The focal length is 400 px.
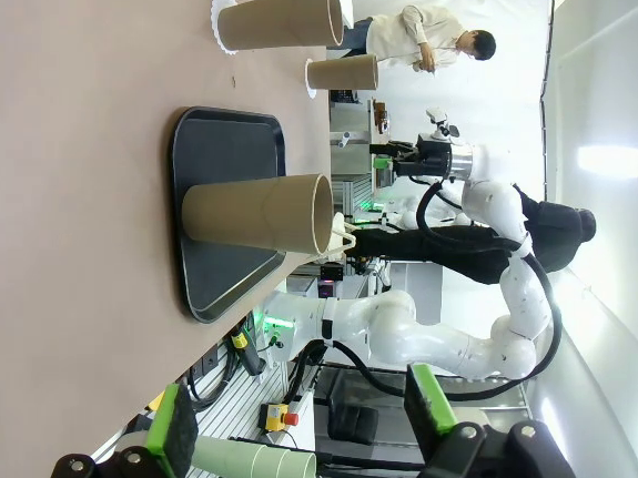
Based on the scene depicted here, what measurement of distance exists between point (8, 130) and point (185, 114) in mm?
222

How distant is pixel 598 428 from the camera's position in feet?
7.282

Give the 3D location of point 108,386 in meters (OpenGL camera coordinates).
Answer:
(-0.193, -0.137, -0.319)

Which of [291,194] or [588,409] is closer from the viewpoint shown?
[291,194]

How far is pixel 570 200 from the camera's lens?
10.160 feet

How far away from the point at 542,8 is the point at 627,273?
7.063 feet

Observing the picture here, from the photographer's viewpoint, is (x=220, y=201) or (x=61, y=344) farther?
(x=220, y=201)

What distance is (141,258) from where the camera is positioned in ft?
1.233

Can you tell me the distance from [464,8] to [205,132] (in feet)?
10.179

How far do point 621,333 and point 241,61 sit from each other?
2897 millimetres

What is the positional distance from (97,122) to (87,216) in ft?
0.267

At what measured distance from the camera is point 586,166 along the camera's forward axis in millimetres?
2799

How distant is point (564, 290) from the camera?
312.3 cm

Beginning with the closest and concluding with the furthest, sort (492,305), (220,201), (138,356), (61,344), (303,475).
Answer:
(61,344)
(138,356)
(220,201)
(303,475)
(492,305)

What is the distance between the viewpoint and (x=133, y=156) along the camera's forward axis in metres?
0.354

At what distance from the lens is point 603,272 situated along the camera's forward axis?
251.3 centimetres

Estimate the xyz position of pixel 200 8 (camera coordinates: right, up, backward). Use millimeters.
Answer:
(-148, 294, -439)

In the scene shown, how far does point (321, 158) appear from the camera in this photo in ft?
3.723

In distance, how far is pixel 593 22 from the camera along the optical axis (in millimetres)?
2438

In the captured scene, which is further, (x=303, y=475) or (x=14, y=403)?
(x=303, y=475)

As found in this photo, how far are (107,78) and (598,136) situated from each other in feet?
11.115

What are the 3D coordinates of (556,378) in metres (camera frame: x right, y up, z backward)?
(2.145, -1.247, -3.041)

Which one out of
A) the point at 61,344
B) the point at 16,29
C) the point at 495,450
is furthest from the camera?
the point at 61,344
